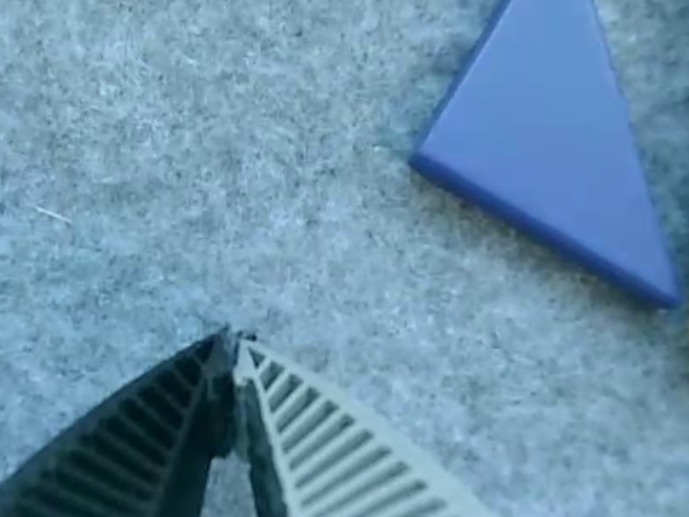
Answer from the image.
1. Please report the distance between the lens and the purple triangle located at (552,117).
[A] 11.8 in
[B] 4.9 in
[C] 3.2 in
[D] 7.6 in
B
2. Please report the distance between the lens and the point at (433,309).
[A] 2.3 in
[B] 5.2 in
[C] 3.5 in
B
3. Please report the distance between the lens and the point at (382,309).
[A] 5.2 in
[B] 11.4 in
A
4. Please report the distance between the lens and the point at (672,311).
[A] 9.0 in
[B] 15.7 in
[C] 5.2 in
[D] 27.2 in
C
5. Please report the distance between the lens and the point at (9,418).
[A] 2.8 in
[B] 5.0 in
B
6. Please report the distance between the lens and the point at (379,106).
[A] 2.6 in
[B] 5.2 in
B
